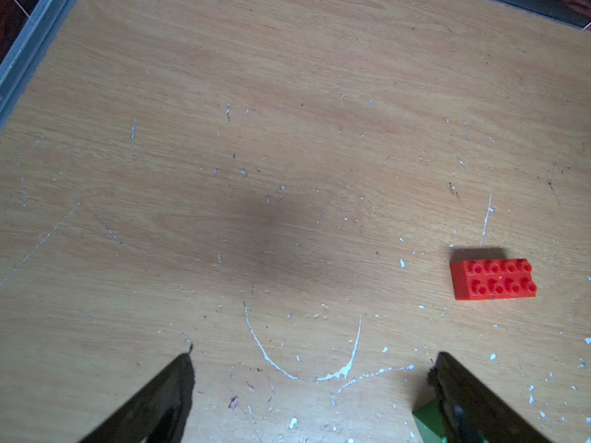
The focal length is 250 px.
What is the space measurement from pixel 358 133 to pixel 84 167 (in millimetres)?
251

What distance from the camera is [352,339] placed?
204 mm

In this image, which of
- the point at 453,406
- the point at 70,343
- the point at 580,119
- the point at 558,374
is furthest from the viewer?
the point at 580,119

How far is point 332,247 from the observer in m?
0.222

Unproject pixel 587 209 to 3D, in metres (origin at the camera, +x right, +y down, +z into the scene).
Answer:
(0.320, -0.013, 0.255)

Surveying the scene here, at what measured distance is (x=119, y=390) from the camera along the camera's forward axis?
0.184 metres

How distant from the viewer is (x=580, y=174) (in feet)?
0.873

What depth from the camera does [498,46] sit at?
30.8 centimetres

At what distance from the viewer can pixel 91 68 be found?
9.76 inches

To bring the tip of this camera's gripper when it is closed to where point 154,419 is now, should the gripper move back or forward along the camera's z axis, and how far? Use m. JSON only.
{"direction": "back", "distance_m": 0.020}

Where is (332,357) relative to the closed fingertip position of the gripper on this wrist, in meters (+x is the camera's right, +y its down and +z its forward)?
(0.026, 0.052, 0.105)

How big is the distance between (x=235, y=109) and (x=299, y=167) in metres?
0.084

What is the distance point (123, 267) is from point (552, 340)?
1.252 ft

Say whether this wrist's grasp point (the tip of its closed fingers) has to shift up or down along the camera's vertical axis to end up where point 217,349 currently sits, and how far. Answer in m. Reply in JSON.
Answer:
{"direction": "down", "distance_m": 0.041}

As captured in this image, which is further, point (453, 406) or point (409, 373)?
point (409, 373)

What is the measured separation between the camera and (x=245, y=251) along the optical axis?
21.5 centimetres

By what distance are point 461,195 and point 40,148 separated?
38.9 cm

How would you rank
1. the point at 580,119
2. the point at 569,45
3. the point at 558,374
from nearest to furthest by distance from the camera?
the point at 558,374 → the point at 580,119 → the point at 569,45

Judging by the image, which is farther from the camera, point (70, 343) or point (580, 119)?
point (580, 119)

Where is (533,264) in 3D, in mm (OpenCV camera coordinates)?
(237, 40, 234)

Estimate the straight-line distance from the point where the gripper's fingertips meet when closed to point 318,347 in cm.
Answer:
11.6

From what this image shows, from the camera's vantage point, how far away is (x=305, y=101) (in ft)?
0.851

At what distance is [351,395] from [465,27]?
1.375ft

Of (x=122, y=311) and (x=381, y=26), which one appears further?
(x=381, y=26)

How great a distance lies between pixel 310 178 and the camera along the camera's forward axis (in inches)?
9.34

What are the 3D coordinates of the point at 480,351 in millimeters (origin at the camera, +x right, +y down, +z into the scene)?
(163, 107, 209)

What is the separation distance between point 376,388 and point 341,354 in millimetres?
37
